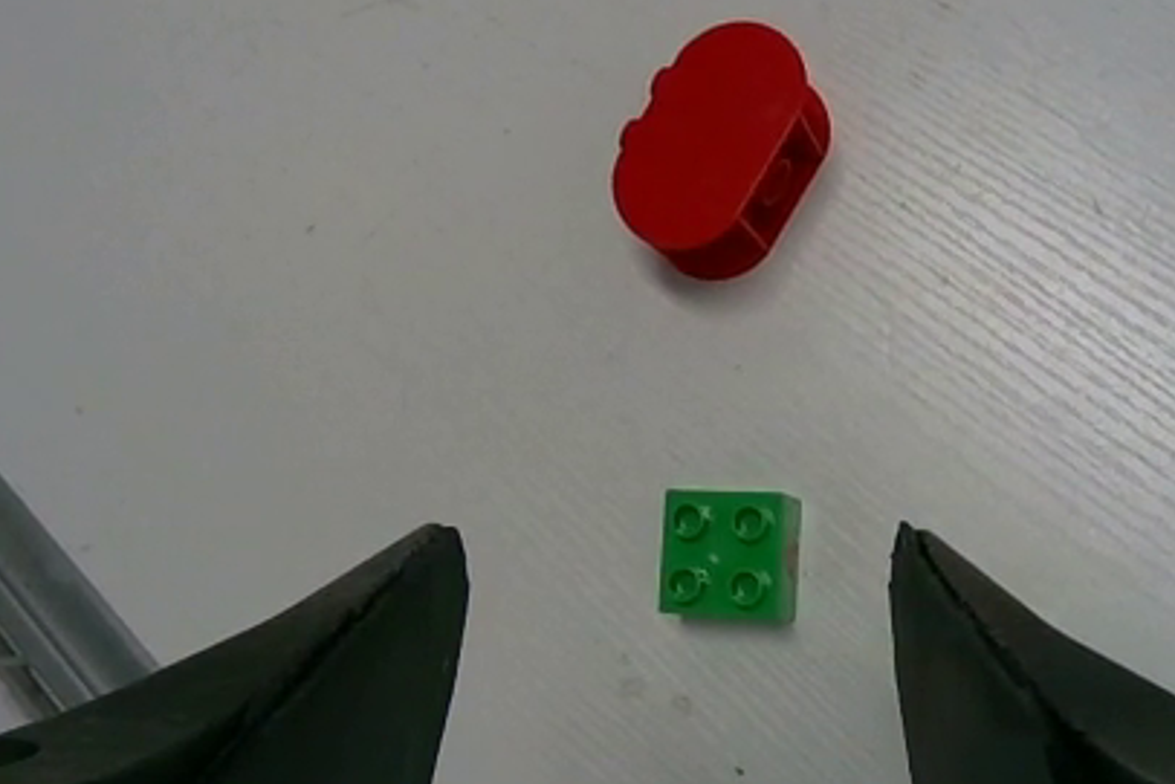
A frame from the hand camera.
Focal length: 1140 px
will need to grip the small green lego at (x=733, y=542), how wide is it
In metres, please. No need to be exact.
0.03 metres
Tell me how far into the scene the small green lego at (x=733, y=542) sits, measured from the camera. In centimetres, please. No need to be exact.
28 centimetres
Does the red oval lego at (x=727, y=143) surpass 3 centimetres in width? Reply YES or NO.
YES
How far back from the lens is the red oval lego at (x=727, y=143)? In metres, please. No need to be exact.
0.29 metres
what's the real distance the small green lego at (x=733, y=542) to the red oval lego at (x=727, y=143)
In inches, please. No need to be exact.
4 inches
